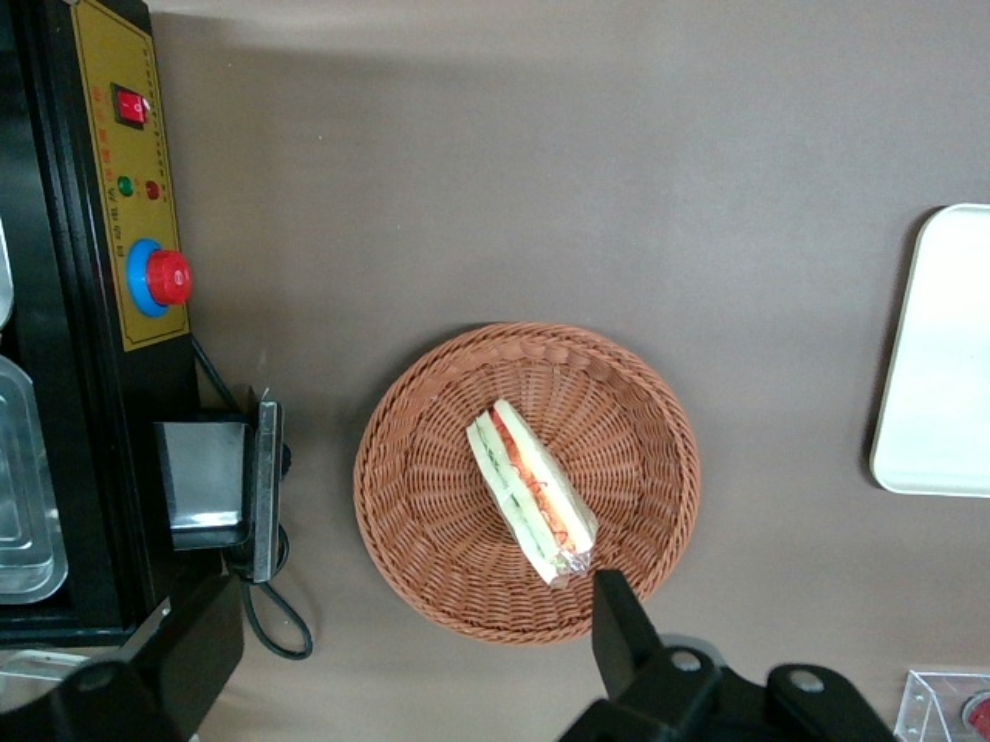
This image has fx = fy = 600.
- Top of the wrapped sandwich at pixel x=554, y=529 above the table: 13.6 cm.
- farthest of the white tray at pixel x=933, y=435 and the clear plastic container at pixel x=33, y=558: The white tray.
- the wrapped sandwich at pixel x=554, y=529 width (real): 5.8 cm.
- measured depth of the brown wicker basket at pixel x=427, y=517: 55.8 cm.
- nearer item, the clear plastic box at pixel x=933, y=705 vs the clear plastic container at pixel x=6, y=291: The clear plastic container.
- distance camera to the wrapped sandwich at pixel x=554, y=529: 45.1 cm.
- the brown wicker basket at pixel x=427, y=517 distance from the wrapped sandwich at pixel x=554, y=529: 15.3 cm.
